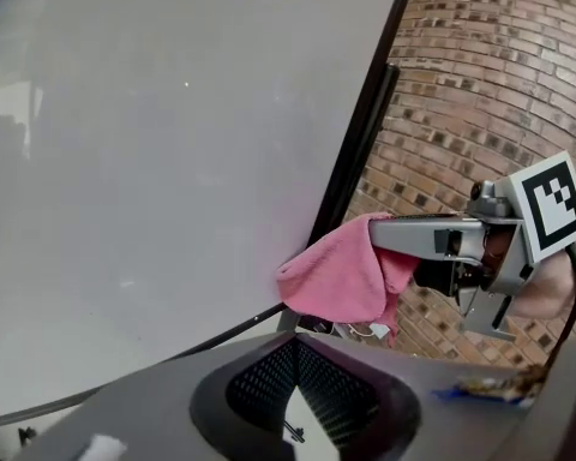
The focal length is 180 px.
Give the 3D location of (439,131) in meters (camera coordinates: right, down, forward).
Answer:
(0.538, -0.379, 0.489)

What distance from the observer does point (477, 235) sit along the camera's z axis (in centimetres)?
10.7

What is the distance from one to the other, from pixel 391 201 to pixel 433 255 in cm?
63.6

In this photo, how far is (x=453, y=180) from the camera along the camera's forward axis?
47.7 cm

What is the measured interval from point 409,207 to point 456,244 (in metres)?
0.61

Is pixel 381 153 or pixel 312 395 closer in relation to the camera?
pixel 312 395

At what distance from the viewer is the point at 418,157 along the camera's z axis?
0.57m

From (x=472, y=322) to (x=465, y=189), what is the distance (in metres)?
0.58

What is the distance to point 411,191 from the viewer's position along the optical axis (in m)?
0.61

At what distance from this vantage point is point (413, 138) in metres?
0.57

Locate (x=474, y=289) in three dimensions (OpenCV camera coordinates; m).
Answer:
(0.178, 0.055, 0.116)

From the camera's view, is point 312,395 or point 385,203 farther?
point 385,203

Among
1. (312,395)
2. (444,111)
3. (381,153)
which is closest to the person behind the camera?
(312,395)

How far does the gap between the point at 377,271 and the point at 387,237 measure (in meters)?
0.04

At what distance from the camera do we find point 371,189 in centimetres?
74.3

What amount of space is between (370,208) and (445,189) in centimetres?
32.2

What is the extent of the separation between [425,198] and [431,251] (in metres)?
0.60

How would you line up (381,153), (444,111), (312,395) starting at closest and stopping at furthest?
(312,395)
(444,111)
(381,153)

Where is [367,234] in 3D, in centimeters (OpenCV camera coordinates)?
(7.7, 0.4, 16.6)

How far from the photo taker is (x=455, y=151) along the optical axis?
0.46m

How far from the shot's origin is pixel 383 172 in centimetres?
69.1

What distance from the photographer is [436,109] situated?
1.584 ft
